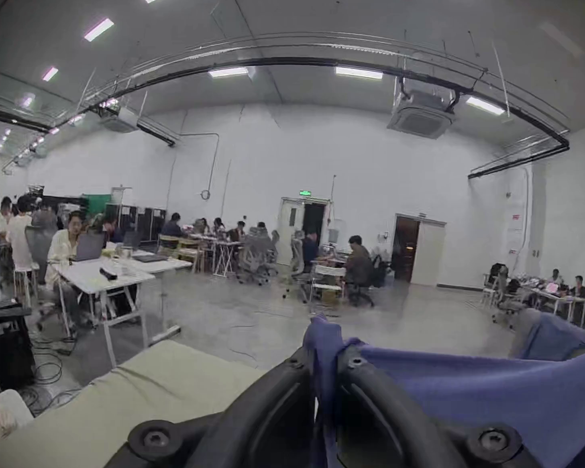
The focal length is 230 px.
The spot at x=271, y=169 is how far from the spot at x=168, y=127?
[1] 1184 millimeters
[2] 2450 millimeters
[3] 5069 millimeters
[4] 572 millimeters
[3] 5069 millimeters
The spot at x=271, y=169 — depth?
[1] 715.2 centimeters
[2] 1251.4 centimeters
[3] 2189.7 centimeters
[1] 715.2 centimeters
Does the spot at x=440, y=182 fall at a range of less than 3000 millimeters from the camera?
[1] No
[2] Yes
[1] No
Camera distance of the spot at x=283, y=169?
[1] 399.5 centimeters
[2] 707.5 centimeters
[2] 707.5 centimeters
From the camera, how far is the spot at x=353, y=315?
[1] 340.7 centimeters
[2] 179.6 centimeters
[1] 340.7 centimeters
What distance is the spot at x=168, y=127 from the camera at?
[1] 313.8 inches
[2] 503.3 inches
[1] 313.8 inches
